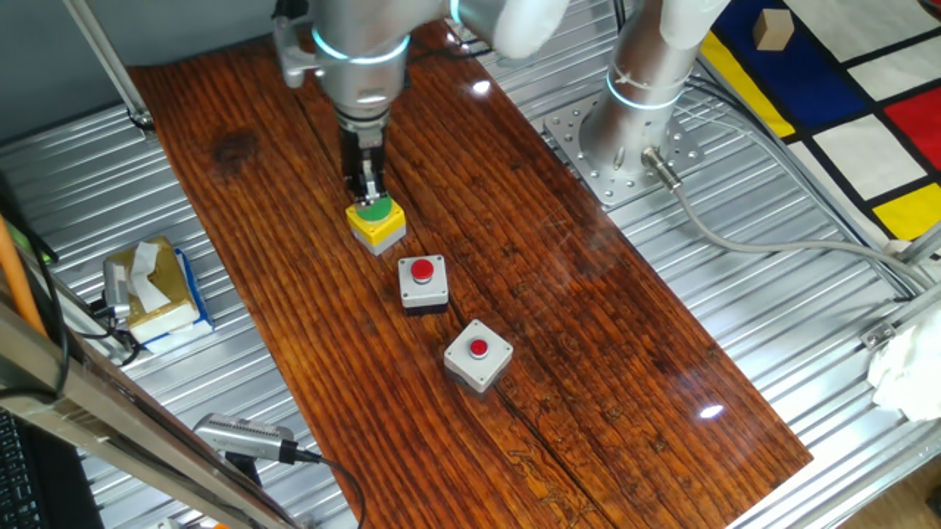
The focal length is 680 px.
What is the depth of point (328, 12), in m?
0.662
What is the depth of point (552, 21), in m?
0.695
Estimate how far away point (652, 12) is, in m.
0.934
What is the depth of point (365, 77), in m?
0.724
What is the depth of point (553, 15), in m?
0.688
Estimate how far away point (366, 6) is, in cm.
64.7
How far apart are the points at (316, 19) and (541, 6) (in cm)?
22.8
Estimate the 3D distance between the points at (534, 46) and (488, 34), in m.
0.050
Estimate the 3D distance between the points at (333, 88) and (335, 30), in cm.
8.7
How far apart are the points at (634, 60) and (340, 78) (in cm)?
48.9
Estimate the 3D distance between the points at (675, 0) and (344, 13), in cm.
45.7
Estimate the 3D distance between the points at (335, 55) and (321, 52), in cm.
2.5
